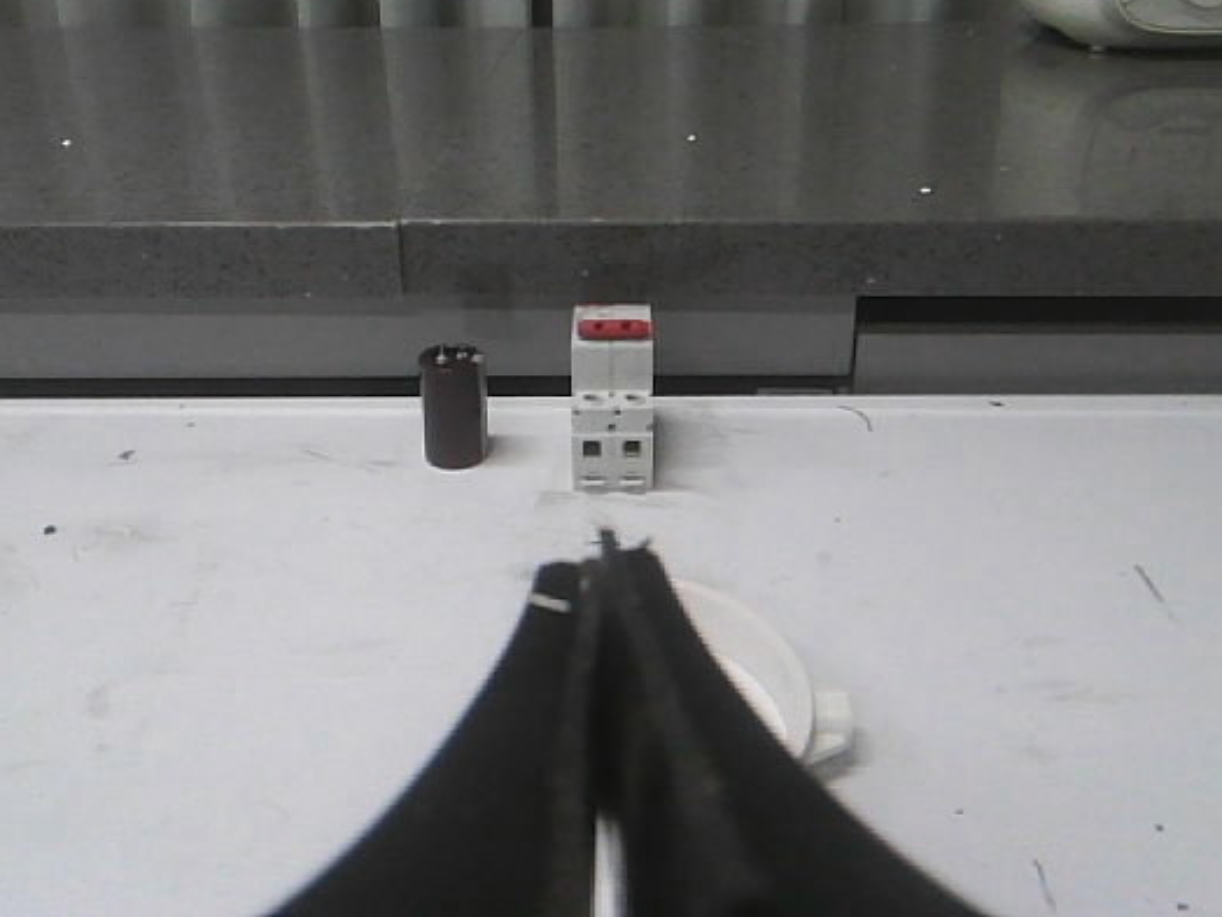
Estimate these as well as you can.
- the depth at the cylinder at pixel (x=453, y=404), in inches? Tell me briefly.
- The cylinder at pixel (x=453, y=404) is at a depth of 20 in.
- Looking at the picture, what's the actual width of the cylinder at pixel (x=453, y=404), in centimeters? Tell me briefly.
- For the cylinder at pixel (x=453, y=404), the width is 3 cm.
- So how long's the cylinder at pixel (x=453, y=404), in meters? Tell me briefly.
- The estimated length of the cylinder at pixel (x=453, y=404) is 0.06 m.
